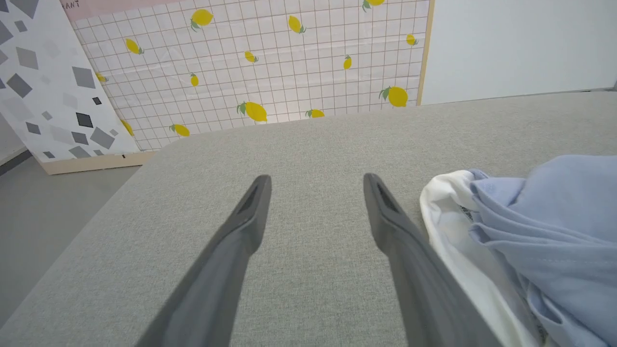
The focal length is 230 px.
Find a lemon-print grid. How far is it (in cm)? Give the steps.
Position in the image: (296, 81)
Edges: (103, 86), (424, 31)
Apparent span = √((424 − 103)² + (86 − 31)²) = 326 px
Actual span ≈ 124.0 cm
Distance = focal length × actual span ÷ apparent span = 230 × 124.0 ÷ 326 = 87.5 cm
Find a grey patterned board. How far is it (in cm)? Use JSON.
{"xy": [101, 138], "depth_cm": 102.4}
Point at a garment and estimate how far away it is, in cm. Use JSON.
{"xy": [545, 217], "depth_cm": 15.4}
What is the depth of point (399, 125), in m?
0.39
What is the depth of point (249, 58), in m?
0.86
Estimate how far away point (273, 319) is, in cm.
17.9
